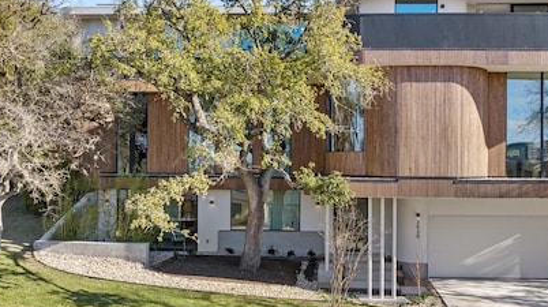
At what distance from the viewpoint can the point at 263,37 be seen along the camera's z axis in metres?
13.0

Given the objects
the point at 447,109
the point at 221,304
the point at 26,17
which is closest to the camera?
the point at 221,304

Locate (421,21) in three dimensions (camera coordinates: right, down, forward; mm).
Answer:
(3781, -3368, 12831)

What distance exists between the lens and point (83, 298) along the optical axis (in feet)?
35.8

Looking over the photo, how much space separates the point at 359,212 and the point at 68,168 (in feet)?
31.5

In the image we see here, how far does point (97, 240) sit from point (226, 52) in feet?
27.1

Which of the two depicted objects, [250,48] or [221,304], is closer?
[221,304]

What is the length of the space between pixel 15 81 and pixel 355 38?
30.1ft

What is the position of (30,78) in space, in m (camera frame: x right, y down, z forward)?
(-6.57, -2.02, 14.30)

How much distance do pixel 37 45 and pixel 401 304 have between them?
38.1ft

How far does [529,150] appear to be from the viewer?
13.1 meters

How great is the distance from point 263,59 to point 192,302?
5676 millimetres

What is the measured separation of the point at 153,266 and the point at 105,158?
5571 mm

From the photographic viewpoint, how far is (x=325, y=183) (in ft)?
39.0

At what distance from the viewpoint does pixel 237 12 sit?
16.2 m

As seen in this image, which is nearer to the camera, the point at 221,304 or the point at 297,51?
the point at 221,304

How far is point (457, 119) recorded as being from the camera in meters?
12.8

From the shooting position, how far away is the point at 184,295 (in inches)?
453

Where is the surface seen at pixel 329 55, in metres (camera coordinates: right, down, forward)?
(1.26, -2.21, 11.45)

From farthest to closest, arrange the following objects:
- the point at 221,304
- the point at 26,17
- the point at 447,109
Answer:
the point at 26,17, the point at 447,109, the point at 221,304

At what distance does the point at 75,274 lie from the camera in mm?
12623

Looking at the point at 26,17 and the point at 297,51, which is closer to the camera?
the point at 297,51

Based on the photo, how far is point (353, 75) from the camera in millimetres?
11855
